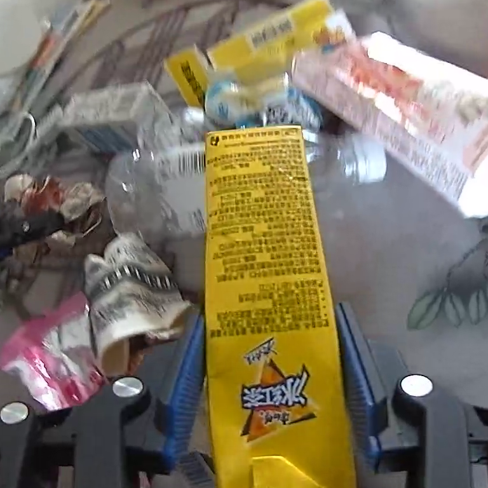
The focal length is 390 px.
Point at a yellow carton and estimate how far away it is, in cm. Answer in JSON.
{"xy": [276, 399], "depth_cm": 9.1}
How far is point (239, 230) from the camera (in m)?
0.117
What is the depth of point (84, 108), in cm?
32.9
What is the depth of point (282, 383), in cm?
9.3
